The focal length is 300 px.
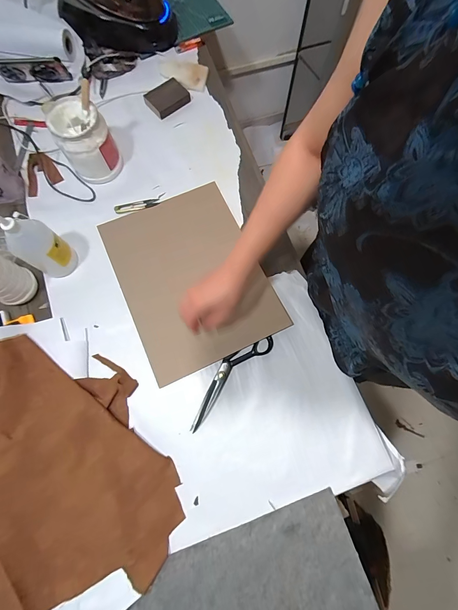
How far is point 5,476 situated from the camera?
54.5 centimetres

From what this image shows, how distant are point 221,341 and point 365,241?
450 mm

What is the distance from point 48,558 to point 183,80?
3.843ft

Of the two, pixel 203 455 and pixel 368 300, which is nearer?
pixel 368 300

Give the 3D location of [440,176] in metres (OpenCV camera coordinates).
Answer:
(0.119, -0.072, 0.164)

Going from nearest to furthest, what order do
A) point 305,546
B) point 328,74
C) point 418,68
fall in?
1. point 418,68
2. point 305,546
3. point 328,74

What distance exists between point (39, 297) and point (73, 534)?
0.465 meters

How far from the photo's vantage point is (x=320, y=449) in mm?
607

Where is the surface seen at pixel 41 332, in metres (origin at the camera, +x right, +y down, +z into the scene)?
(-0.394, 0.056, 0.642)

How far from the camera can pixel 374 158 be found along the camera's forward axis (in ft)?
0.712

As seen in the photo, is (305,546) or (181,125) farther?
(181,125)

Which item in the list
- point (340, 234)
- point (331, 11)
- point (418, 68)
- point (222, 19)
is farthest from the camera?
point (331, 11)

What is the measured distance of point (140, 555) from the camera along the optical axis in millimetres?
560

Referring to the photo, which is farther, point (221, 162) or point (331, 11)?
point (331, 11)

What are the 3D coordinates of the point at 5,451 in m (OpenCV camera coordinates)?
(-0.400, 0.261, 0.556)

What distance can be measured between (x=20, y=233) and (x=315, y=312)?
0.594 m

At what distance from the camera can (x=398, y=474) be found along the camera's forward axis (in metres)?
0.624

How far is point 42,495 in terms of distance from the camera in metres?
0.554

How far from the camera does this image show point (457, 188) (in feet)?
0.522

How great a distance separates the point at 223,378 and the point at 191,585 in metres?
0.353

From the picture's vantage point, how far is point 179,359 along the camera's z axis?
2.127ft

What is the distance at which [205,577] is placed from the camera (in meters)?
0.555

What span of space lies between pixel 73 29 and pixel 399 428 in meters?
1.971
